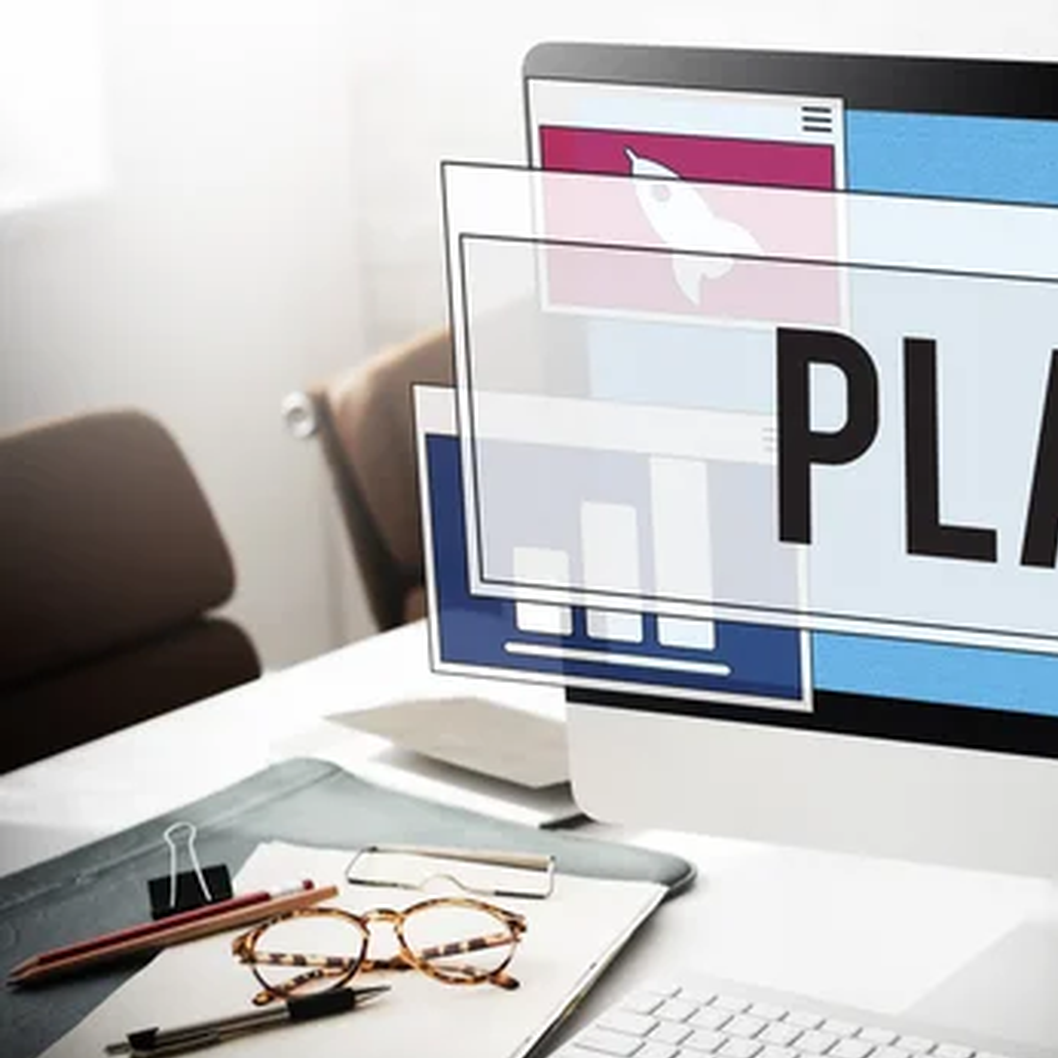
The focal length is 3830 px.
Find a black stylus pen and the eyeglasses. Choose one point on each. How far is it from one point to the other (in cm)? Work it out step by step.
Black stylus pen: pixel (240, 1025), depth ≈ 172.7 cm
Eyeglasses: pixel (417, 946), depth ≈ 180.2 cm
Difference across the image ≈ 7.7 cm
Depth difference = 180.2 - 172.7 = 7.5 cm
Distance = sqrt(difference across the image^2 + depth difference^2) = sqrt(7.7^2 + 7.5^2) = 10.7 cm
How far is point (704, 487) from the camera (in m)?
1.77
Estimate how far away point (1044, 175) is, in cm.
167.8
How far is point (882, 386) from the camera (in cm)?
172.0
